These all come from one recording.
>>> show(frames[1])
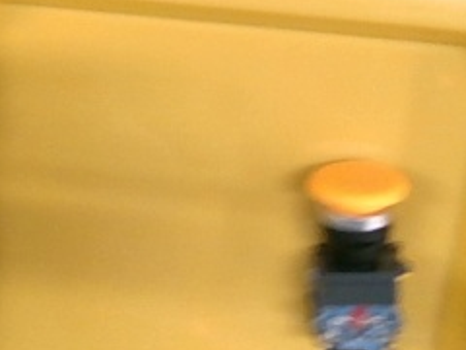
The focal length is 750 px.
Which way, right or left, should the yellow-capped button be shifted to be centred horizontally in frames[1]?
left
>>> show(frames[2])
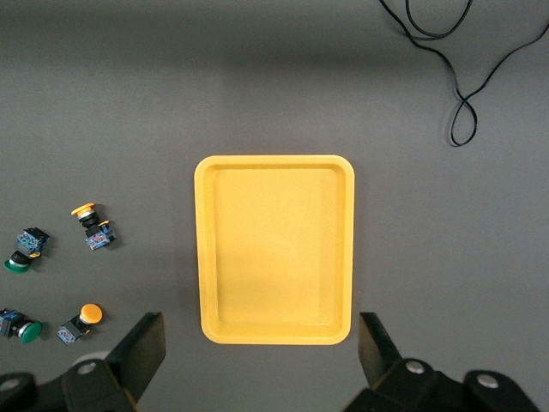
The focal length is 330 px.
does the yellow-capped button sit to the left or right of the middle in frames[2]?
left
